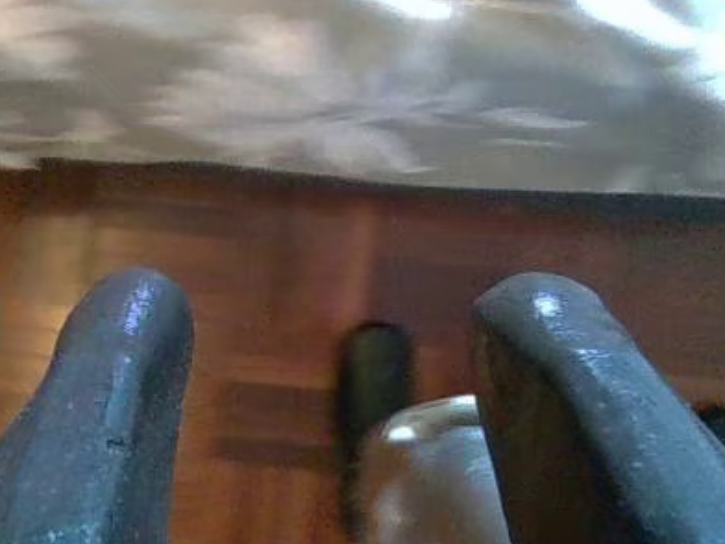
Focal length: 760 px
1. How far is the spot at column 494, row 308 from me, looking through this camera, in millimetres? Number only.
98
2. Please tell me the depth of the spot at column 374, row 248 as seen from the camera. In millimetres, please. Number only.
702
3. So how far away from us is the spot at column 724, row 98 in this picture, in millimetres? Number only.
338
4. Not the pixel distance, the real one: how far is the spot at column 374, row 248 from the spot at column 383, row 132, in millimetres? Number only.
321
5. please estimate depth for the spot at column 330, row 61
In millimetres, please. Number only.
315
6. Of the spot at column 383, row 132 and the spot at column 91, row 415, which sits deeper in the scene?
spot at column 383, row 132
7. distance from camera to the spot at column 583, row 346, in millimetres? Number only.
81
